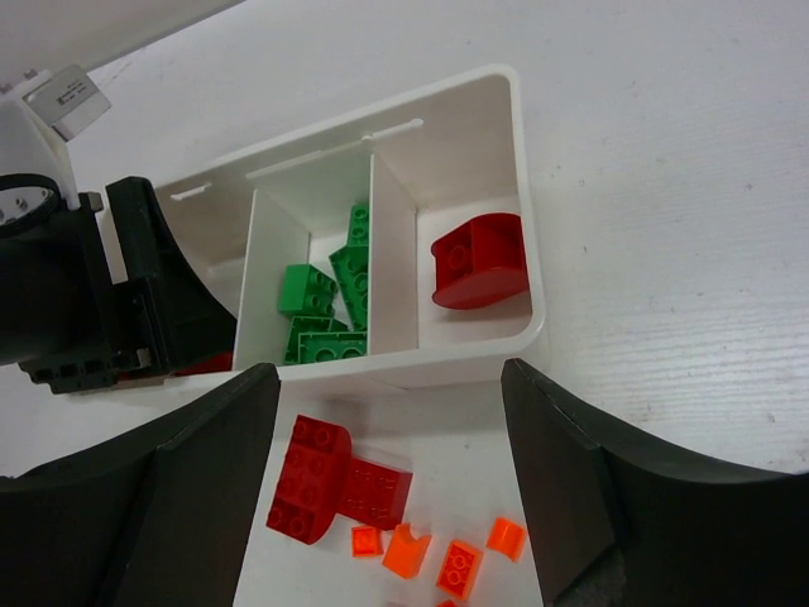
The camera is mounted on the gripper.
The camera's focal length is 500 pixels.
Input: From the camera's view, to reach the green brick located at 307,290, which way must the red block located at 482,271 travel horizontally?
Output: left
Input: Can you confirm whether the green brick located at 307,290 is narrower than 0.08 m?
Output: yes
